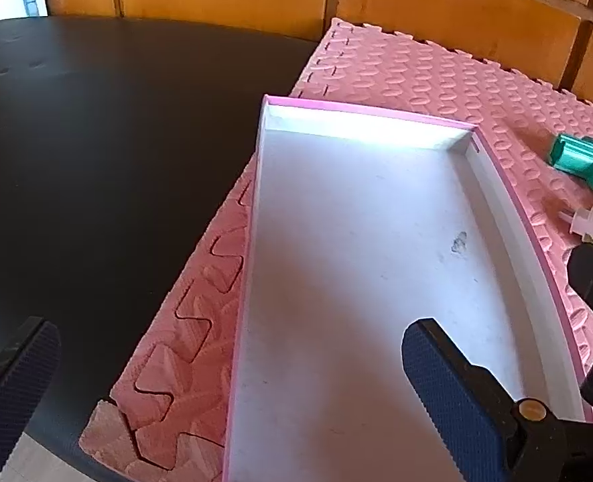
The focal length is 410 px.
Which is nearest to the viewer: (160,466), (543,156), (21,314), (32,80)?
(160,466)

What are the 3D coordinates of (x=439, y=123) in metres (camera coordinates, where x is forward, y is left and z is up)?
(0.327, -0.125, 0.096)

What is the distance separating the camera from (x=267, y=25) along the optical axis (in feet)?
1.89

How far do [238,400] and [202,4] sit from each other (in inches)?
24.03

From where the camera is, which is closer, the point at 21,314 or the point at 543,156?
the point at 21,314

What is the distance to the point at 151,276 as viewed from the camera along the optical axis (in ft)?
0.79

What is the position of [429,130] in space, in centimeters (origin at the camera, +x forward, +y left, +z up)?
(32.9, -11.5, 9.0)

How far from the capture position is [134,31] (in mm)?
545

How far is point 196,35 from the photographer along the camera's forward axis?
20.97 inches

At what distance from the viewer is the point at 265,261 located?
0.24 m

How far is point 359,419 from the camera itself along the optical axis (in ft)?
0.61

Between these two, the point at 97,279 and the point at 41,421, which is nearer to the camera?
the point at 41,421

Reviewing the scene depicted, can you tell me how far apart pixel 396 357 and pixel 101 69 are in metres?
0.47

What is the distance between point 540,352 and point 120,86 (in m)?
0.48

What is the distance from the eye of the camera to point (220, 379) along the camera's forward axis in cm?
19.4

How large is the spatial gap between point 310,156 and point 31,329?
25.2 cm

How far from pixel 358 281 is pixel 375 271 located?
1.4cm

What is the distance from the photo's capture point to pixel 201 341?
20.8 centimetres

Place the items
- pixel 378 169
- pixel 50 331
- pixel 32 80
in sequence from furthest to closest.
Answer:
pixel 32 80, pixel 378 169, pixel 50 331

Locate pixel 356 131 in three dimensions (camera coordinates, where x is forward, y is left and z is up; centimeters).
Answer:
(32.9, -5.1, 8.9)

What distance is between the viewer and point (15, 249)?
0.25m

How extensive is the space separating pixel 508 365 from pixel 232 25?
606 mm

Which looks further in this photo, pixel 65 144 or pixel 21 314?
pixel 65 144
